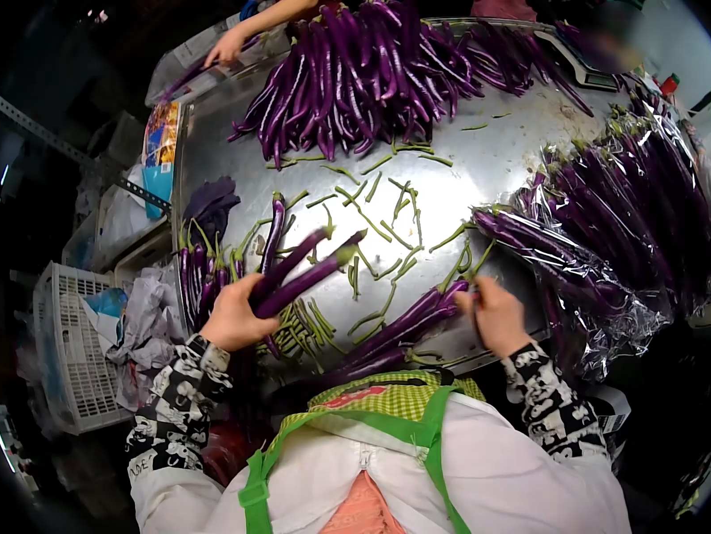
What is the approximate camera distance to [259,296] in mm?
350

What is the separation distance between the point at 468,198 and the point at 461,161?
0.10m

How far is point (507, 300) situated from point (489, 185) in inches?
13.00

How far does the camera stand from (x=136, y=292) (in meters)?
0.67

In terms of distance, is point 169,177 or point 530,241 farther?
point 169,177

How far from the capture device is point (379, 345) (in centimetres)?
49.5

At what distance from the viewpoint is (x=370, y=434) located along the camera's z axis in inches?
8.05

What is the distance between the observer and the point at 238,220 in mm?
647

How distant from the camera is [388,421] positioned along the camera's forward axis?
19.3 centimetres

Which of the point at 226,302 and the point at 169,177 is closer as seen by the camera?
the point at 226,302

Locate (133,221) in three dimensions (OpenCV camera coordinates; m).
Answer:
(-0.990, -0.200, 0.906)

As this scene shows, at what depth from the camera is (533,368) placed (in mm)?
300

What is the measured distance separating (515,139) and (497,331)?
0.53m

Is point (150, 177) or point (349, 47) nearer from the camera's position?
point (349, 47)

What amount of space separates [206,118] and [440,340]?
1031mm

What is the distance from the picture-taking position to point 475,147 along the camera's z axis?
582 mm

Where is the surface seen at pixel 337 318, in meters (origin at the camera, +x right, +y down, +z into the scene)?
(-0.037, 0.107, 0.561)

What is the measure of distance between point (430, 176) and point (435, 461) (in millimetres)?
560

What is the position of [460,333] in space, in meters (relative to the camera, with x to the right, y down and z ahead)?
(0.213, 0.134, 0.517)

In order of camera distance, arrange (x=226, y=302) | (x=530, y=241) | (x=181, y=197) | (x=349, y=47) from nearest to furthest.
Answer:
(x=226, y=302), (x=530, y=241), (x=349, y=47), (x=181, y=197)

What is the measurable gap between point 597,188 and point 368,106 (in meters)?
0.51

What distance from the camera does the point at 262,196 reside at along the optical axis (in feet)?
2.12

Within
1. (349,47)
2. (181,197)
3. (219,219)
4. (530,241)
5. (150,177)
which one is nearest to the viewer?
(530,241)
